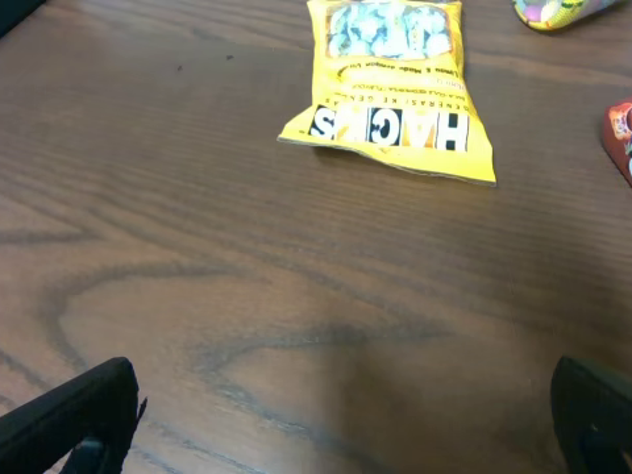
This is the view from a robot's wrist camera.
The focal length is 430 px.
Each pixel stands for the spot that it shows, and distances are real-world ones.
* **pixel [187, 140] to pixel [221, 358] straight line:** 15 cm.
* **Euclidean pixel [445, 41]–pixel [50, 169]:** 26 cm.
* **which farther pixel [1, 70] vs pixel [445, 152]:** Pixel [1, 70].
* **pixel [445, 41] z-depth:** 25 cm.
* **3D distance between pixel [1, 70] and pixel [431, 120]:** 34 cm.
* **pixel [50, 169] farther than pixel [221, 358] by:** 8 cm.
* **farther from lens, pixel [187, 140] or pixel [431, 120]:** Pixel [187, 140].
